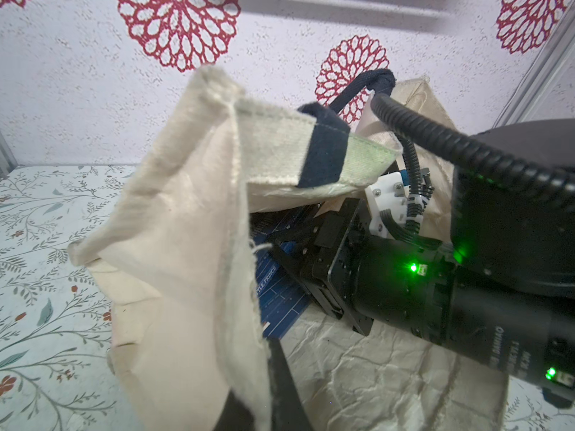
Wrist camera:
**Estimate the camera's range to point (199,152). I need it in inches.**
2.6in

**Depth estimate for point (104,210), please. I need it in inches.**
14.9in

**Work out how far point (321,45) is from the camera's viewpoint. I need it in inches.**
19.1in

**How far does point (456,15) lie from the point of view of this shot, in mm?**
512mm

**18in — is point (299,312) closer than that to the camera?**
yep

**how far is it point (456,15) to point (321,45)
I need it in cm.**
27.9cm

